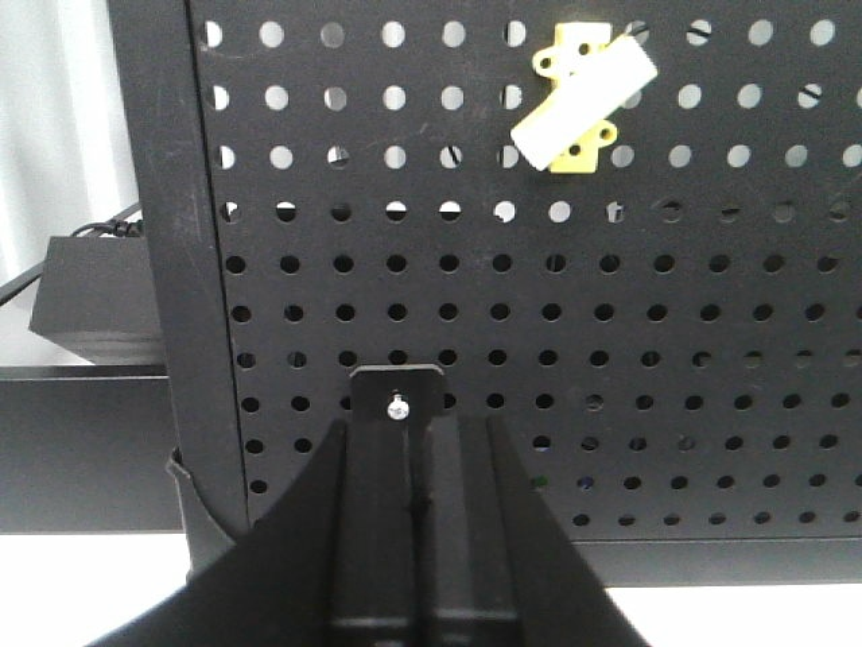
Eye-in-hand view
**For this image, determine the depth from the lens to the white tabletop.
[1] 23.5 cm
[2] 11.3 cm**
1

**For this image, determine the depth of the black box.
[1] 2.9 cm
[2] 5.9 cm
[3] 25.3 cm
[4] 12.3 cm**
3

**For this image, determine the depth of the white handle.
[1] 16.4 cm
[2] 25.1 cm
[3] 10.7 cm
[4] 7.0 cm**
1

